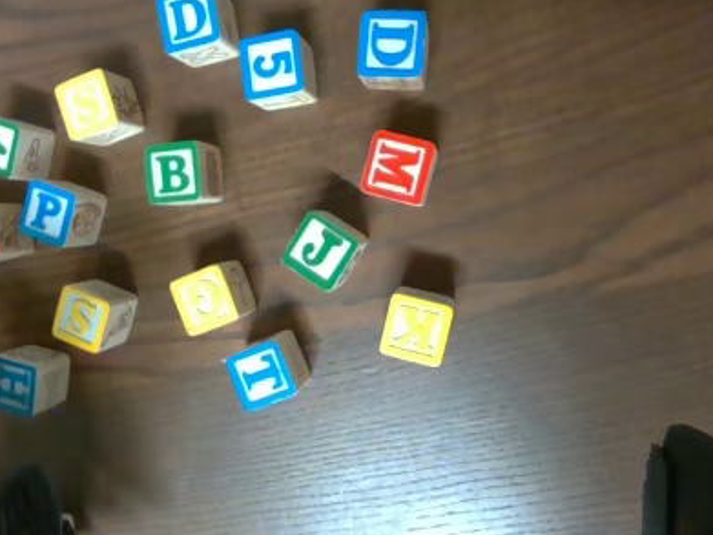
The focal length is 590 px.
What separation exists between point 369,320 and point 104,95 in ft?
0.593

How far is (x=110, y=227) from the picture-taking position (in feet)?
1.115

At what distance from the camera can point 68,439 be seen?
0.358 meters

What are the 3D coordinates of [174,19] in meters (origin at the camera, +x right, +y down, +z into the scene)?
(-0.091, -0.123, 0.292)

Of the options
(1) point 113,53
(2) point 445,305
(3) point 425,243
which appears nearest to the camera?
(2) point 445,305

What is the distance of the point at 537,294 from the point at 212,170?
0.180 meters

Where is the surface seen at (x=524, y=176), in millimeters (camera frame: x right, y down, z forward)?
(83, -45, 297)

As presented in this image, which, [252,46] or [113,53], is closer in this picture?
[252,46]

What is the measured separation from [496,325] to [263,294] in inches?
4.96

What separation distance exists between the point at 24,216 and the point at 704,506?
33.3 cm

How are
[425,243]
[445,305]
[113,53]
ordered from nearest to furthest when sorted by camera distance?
1. [445,305]
2. [425,243]
3. [113,53]

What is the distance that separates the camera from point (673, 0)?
27.9cm

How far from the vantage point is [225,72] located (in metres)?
0.320

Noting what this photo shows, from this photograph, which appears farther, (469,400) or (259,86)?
(469,400)

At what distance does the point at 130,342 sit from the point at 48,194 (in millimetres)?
95

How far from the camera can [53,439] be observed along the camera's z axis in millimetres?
359

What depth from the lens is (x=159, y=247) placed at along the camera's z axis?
0.335 meters

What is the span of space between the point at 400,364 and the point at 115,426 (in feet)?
0.583

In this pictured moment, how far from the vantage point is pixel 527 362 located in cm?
30.4

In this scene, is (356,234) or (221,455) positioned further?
(221,455)

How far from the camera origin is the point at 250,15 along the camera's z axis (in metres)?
0.315

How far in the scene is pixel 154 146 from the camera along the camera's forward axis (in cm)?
29.9

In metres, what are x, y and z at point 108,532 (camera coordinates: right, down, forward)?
(-0.154, 0.165, 0.359)
